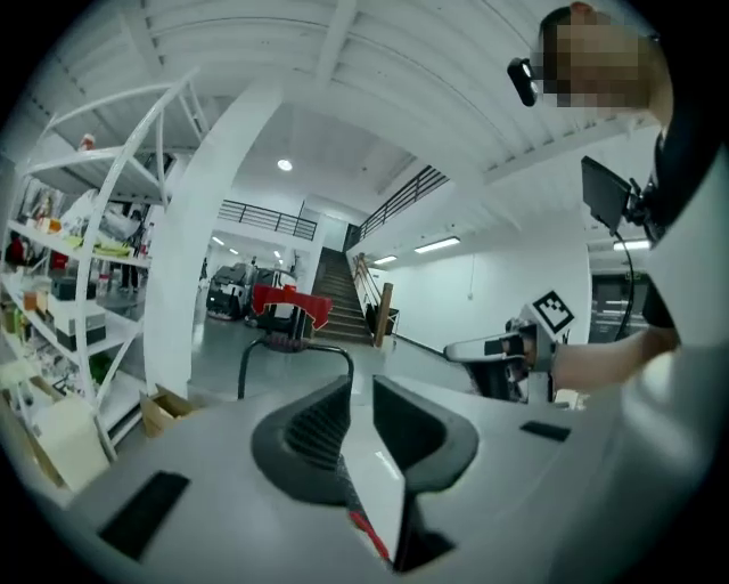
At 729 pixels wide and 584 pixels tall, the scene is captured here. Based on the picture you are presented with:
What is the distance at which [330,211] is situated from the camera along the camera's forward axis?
26.246 feet

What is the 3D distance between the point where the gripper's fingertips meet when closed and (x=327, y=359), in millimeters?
2145

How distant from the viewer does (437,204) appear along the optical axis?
7.701ft

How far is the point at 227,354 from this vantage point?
59.22 inches

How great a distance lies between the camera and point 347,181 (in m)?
6.025

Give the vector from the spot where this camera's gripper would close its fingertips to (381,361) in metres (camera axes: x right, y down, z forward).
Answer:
(0.277, 0.959, 2.308)

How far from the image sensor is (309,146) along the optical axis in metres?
4.456

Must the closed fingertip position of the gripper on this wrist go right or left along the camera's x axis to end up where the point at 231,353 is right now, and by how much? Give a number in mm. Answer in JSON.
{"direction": "left", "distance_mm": 1418}

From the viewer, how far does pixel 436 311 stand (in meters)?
3.640

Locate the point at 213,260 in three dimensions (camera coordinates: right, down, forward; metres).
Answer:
(-7.017, -1.498, 6.627)

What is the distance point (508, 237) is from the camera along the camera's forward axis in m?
2.330

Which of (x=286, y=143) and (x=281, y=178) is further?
(x=281, y=178)

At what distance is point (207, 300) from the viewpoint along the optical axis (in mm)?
2380

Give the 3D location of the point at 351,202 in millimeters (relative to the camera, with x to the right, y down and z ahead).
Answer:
(-412, -3638, 6504)

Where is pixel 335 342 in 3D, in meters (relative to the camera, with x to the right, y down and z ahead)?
(-0.455, 0.883, 2.911)

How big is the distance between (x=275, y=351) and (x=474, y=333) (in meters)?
3.137

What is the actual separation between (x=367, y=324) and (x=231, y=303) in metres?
2.673

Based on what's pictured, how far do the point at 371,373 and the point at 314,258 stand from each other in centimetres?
210.2

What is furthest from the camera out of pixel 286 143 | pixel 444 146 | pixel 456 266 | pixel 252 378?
pixel 286 143

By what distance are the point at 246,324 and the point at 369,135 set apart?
5534 mm

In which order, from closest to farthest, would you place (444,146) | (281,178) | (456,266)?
(444,146) < (456,266) < (281,178)

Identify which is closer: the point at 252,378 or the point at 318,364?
the point at 252,378

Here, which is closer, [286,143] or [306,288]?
[306,288]

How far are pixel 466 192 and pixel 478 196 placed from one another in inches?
6.91

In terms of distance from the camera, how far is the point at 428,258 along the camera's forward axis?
420.6 centimetres

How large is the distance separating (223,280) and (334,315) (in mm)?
2216

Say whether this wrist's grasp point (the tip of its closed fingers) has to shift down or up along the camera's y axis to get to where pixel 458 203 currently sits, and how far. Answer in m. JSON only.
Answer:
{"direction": "up", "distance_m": 1.309}
